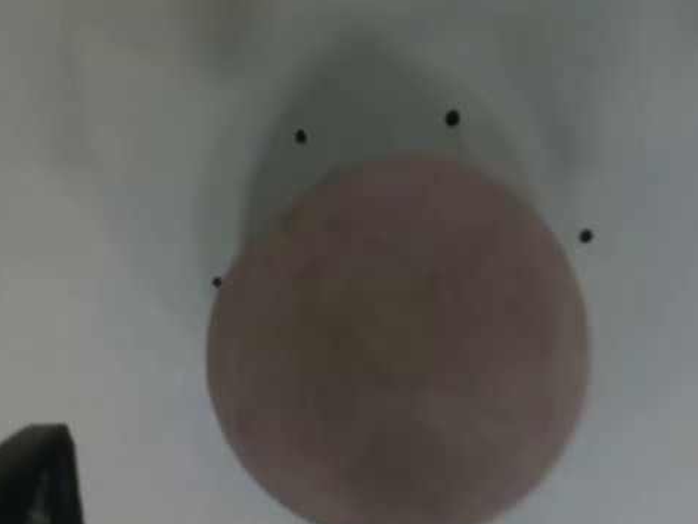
distance from the point at [235, 34] to the point at [250, 204] (mm) = 31
the point at [250, 204] distance from lens (mm) = 172
the point at [616, 399] distance from lens (mm) = 175
